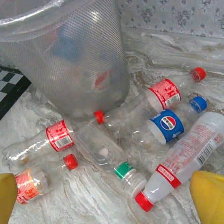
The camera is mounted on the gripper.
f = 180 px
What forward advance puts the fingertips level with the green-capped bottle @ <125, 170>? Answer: 170 mm
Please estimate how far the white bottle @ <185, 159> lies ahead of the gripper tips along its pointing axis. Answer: 160 mm
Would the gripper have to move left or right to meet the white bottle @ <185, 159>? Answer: Right
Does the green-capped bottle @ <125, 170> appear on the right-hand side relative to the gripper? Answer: Yes
